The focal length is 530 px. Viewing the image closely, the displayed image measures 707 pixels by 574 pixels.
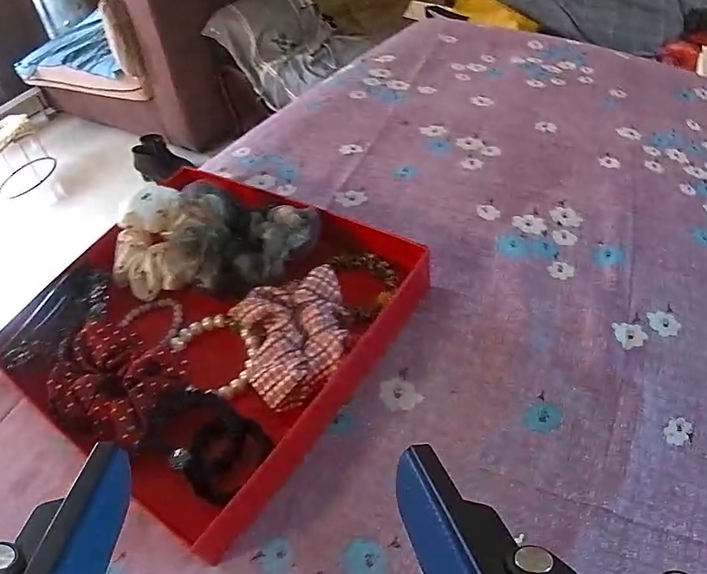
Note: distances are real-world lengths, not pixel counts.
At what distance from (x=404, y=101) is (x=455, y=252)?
0.807ft

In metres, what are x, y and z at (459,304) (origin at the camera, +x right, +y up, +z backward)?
(0.072, -0.011, -0.357)

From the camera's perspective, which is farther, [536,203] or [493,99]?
[493,99]

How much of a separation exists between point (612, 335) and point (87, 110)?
2.76m

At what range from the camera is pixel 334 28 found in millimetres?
1691

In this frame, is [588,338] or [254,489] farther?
[588,338]

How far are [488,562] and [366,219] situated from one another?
0.37 metres

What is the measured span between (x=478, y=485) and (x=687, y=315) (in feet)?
0.66

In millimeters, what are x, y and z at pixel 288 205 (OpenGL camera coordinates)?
(-48, 62, -397)

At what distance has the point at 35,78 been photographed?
7.982 ft

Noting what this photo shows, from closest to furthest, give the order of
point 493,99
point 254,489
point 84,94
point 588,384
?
point 254,489 → point 588,384 → point 493,99 → point 84,94

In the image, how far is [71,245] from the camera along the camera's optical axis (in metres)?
1.78

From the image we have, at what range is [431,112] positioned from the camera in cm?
53.9

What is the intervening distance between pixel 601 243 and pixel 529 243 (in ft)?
0.20

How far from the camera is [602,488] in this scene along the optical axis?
0.25 meters

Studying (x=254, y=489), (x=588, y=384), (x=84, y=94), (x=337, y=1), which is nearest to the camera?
(x=254, y=489)

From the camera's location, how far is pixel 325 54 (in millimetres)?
1544

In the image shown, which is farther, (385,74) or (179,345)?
(385,74)

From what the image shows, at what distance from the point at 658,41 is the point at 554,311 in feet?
4.52

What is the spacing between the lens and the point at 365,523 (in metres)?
0.26

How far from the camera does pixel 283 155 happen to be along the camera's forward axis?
1.650 ft

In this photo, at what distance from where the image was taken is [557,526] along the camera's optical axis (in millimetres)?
244

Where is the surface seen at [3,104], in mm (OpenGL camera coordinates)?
(-2246, 1260, -2803)
